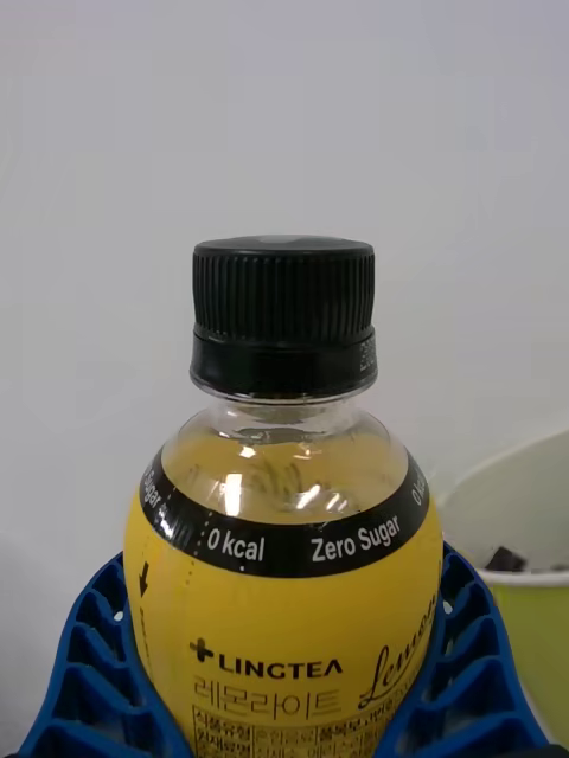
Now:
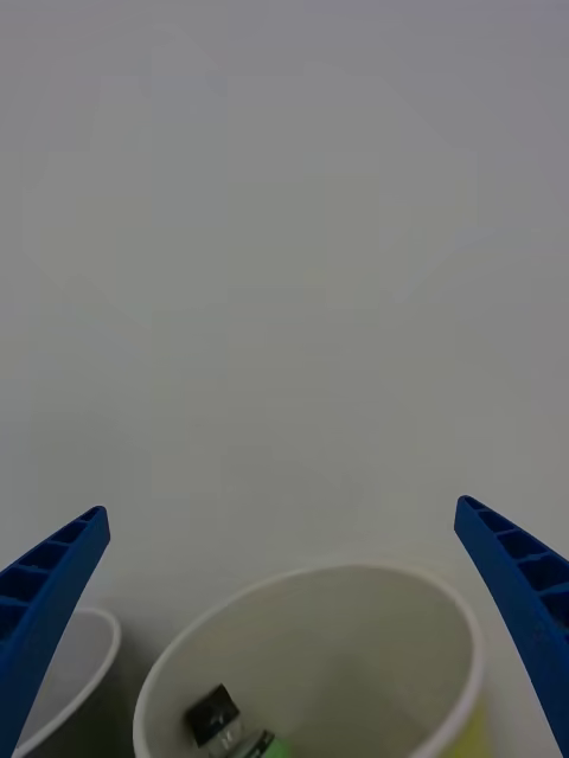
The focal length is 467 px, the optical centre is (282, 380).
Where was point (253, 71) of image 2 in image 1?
out of view
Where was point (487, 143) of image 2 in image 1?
out of view
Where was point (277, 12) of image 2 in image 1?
out of view
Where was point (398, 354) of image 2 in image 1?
out of view
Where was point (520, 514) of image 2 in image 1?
out of view
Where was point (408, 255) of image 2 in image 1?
out of view
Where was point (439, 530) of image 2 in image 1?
out of view
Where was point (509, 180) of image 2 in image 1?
out of view
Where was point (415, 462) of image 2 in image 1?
out of view
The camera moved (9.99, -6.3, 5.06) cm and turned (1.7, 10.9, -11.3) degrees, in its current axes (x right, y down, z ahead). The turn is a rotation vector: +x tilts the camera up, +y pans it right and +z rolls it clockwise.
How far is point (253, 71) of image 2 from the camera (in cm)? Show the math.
Same point in image 1: out of view, so can't triangulate
Depth ~ 34.7 cm
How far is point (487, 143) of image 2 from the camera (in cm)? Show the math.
Same point in image 1: out of view, so can't triangulate
Depth ~ 31.8 cm
